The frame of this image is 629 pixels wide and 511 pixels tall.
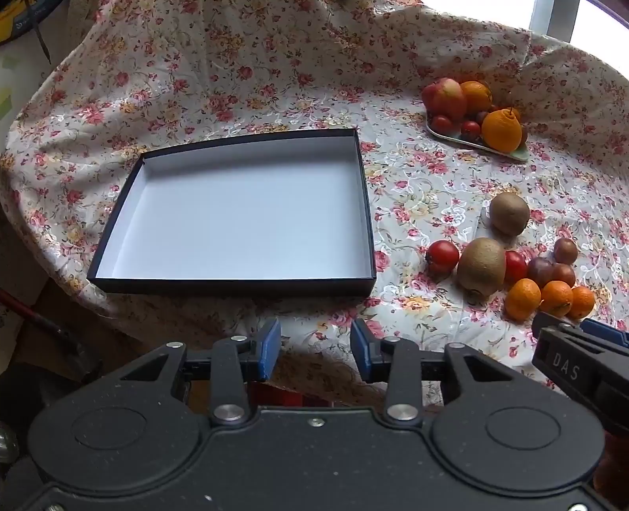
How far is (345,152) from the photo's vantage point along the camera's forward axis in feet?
1.232

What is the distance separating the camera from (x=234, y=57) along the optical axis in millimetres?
416

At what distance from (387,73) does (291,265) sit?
1.370 feet

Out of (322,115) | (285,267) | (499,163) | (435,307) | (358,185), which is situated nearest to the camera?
(435,307)

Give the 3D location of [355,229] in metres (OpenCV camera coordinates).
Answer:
(0.045, -0.029, 0.321)

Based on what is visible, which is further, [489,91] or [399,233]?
[489,91]

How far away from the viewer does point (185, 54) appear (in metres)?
0.385

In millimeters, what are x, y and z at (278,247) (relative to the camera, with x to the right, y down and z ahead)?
(-39, -9, 316)

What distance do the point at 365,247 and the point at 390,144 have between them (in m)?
0.194

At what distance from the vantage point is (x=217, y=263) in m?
0.311

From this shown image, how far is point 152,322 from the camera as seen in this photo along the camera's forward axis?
1.258 feet

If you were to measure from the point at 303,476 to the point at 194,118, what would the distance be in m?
0.533

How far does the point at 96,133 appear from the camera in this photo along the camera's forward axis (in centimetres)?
33.1

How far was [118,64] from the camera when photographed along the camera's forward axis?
12.43 inches

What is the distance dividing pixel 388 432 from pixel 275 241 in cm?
27.7

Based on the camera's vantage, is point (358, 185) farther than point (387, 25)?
No

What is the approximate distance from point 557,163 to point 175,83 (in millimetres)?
678

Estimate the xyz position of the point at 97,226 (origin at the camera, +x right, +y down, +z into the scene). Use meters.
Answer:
(-0.326, -0.044, 0.354)

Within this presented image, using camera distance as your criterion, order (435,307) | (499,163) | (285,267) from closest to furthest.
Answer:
1. (435,307)
2. (285,267)
3. (499,163)

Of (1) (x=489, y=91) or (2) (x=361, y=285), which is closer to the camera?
(2) (x=361, y=285)

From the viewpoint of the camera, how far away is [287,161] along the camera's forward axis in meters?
0.382

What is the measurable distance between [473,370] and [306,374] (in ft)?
0.705

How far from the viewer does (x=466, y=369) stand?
75mm
